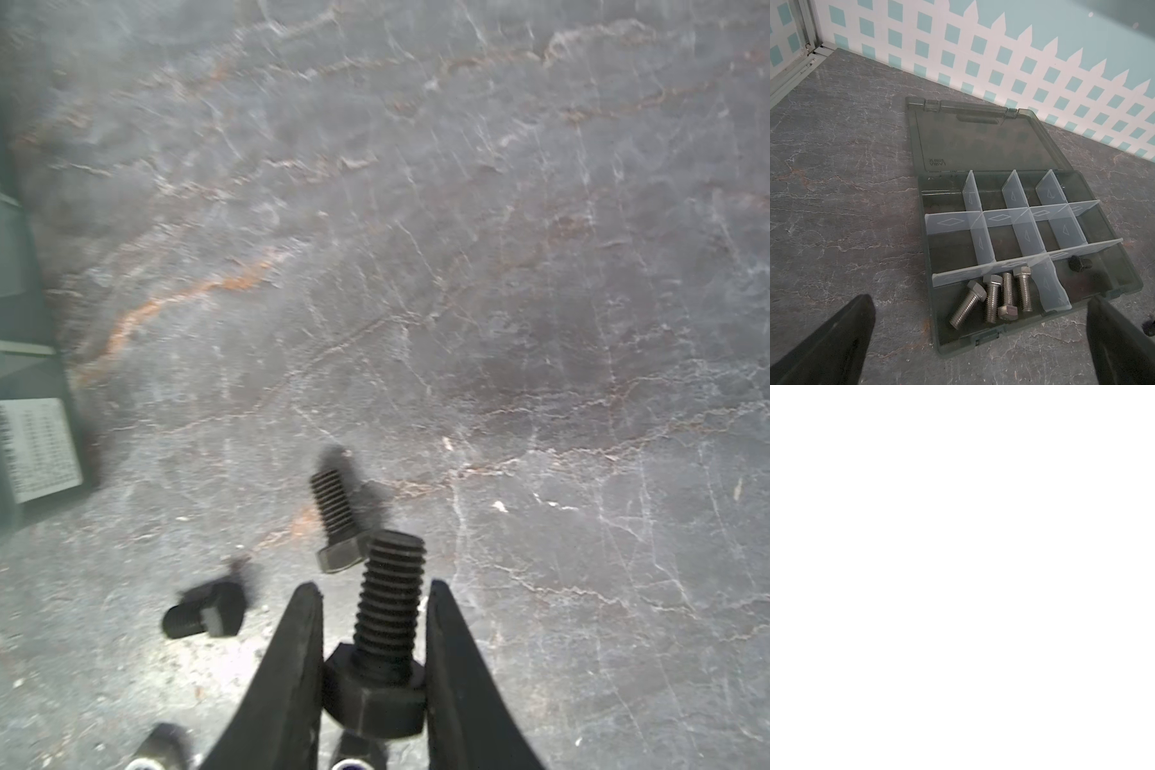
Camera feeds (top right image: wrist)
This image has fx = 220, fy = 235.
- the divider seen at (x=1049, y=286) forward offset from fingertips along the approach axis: 12.8 cm
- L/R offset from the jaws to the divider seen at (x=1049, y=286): 9.3 cm right
